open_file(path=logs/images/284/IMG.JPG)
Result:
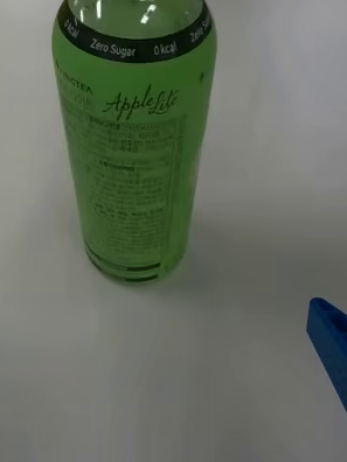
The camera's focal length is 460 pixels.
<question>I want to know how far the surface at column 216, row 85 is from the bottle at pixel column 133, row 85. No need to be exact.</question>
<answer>25 centimetres</answer>
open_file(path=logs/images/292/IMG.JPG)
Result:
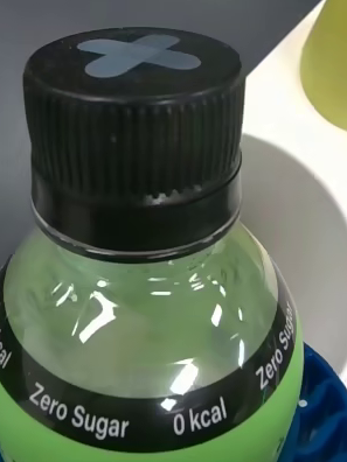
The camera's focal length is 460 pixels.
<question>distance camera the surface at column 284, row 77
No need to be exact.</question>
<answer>53 centimetres</answer>
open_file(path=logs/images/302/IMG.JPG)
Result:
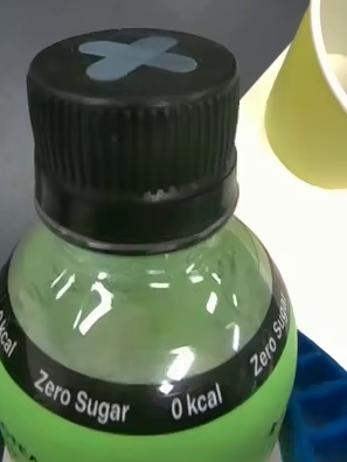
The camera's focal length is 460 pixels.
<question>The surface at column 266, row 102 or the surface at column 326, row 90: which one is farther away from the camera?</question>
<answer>the surface at column 266, row 102</answer>
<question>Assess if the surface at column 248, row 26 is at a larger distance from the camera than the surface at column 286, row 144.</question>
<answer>yes</answer>
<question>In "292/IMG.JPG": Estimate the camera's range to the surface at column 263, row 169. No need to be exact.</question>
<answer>34 centimetres</answer>
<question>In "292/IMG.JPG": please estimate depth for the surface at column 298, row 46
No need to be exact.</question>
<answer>53 centimetres</answer>
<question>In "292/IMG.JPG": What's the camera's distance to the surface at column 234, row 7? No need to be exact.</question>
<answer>128 centimetres</answer>
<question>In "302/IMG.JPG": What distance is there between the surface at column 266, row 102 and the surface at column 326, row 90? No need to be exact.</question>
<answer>23 centimetres</answer>
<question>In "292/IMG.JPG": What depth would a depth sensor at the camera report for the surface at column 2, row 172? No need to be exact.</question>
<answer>122 centimetres</answer>
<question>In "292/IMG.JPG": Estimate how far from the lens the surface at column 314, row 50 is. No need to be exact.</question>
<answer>47 centimetres</answer>
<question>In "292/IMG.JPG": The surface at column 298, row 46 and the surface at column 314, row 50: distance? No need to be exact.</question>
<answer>7 centimetres</answer>
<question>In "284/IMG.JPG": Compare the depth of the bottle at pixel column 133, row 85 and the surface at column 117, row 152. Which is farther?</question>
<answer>the surface at column 117, row 152</answer>
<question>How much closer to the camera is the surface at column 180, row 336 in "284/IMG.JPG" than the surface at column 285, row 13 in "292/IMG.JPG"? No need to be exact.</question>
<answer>103 centimetres</answer>
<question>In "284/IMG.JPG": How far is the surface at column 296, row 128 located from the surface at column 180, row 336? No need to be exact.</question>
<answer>19 centimetres</answer>
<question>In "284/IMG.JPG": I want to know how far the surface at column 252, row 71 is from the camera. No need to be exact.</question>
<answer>40 centimetres</answer>
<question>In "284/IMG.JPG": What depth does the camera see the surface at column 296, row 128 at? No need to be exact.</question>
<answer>36 centimetres</answer>
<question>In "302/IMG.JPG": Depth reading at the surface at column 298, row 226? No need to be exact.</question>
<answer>51 centimetres</answer>
